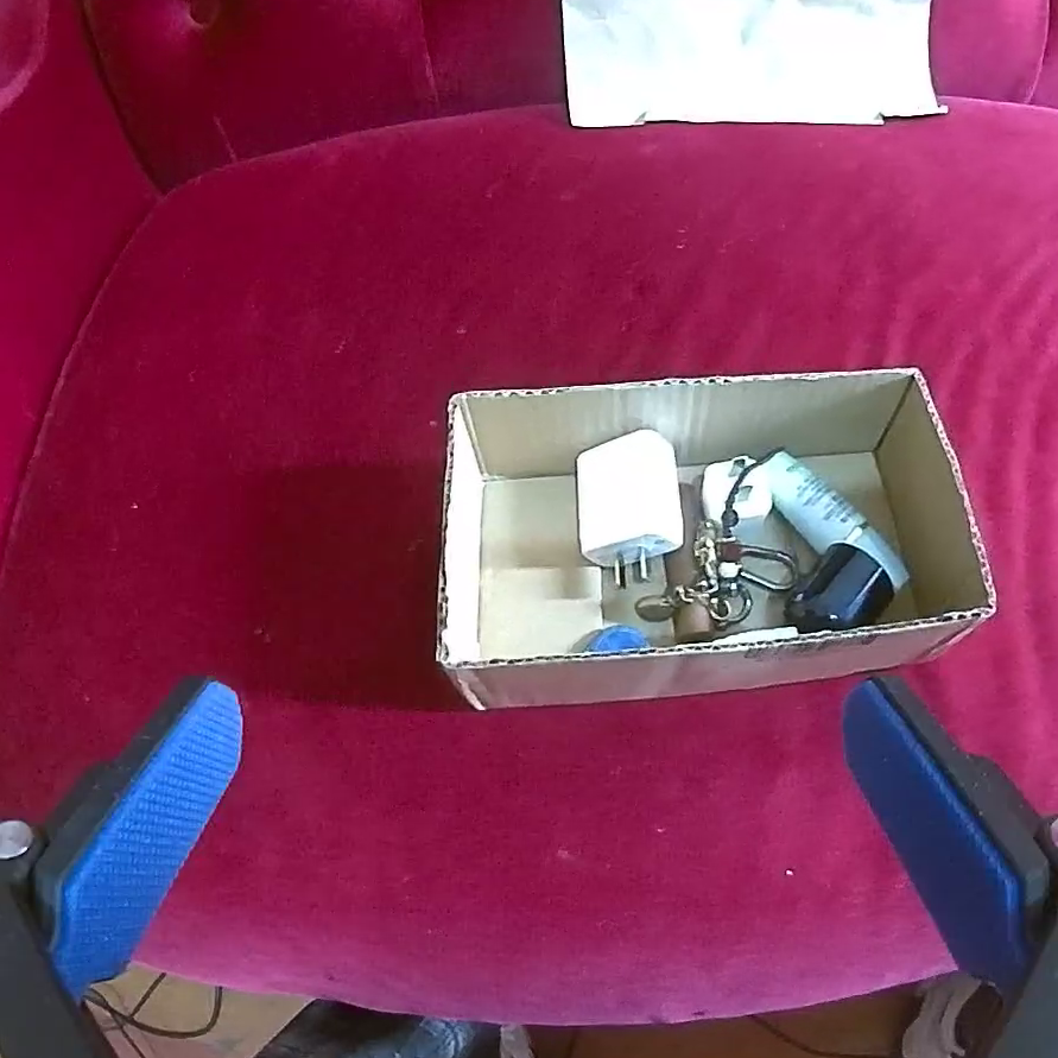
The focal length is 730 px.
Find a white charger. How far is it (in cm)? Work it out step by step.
Position in the image: (627, 493)
Opposite edges: (620, 436), (635, 563)
Size in pixels = √((635 - 620)² + (563 - 436)²) = 128 px
True size ≈ 5.7 cm
Depth = focal length × true size / size in pixels = 730 × 5.7 / 128 = 32.5 cm
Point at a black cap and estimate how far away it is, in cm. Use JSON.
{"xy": [842, 590], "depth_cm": 27.7}
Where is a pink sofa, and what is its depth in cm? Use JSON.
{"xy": [666, 266], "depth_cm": 41.7}
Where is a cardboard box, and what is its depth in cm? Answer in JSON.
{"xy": [709, 673], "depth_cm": 27.0}
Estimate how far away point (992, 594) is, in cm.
23.6
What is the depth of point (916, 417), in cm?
29.6
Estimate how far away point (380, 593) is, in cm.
33.5
